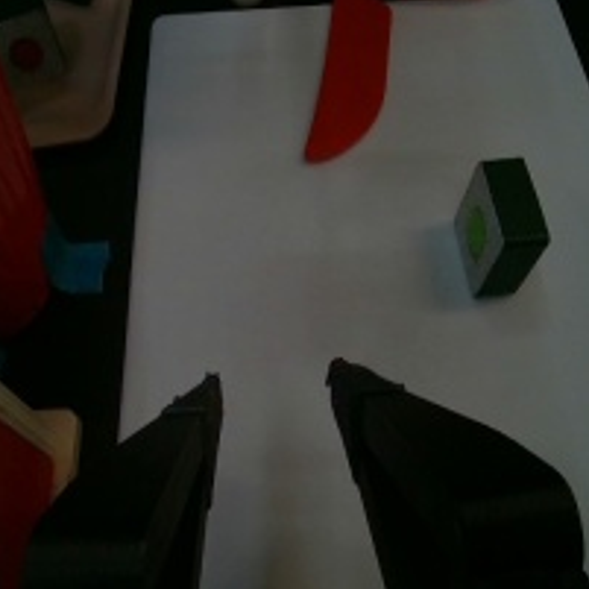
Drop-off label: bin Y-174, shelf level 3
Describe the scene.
Two black gripper fingers reach over a pale board on a dark surface. A red blade-shaped object lies near the top, and a dark block with a green spot sits on the right. Red and tan objects and a bit of blue are along the left side.

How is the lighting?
Dim, with a slightly soft image

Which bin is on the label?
Y-174

What's the z-distance of the point near column 502, row 224 from the camera (centimeters)? Roughly is fine.
Around 19 centimetres

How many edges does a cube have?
12 edges

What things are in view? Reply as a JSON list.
["white board", "red blade-shaped object", "dark green block with a light green spot", "black gripper fingers", "blue tape-like piece", "tan tray-like object", "red objects at the left edge"]

Note to self: check how much farther pixel column 458, row 145 is from the camera than pixel column 127, row 338. (Unit: centimeters) Roughly is fine.
Around 4 centimetres

